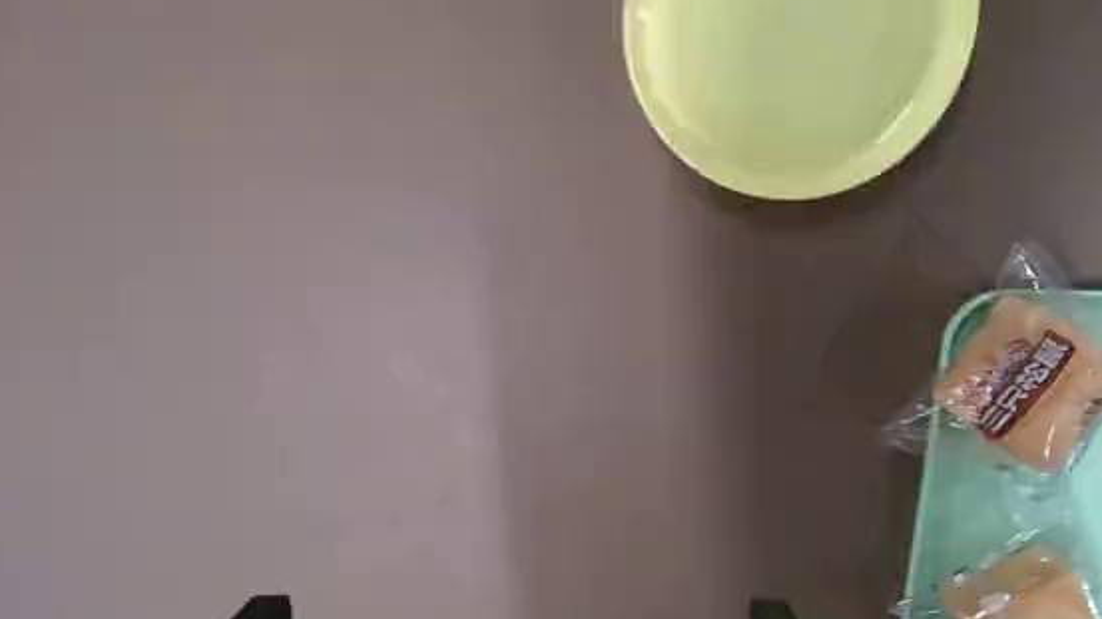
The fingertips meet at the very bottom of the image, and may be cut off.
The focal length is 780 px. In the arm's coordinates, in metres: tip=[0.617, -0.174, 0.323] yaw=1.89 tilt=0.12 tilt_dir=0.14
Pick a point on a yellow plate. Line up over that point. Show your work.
Yellow plate: at (804, 2)
Where the gripper would land: (571, 315)
Offset right in the picture ≈ 0.127 m
Offset up in the picture ≈ 0.175 m
Picture right, in the arm's axes = (cos(yaw), sin(yaw)) = (cos(1.89), sin(1.89)) = (-0.314, 0.949)
Picture up, in the arm's axes = (-sin(yaw), cos(yaw)) = (-0.949, -0.314)
Move = offset right * picture right + offset up * picture up = 0.127 * (-0.314, 0.949) + 0.175 * (-0.949, -0.314) = (-0.206, 0.066) m
New position = tip + move = (0.617, -0.174) + (-0.206, 0.066) = (0.411, -0.108) m
Distance to move = sqrt((-0.206)^2 + 0.066^2) = 0.216 m
Already lined up (within 0.02 m)? 0.216 >= 0.02, so no
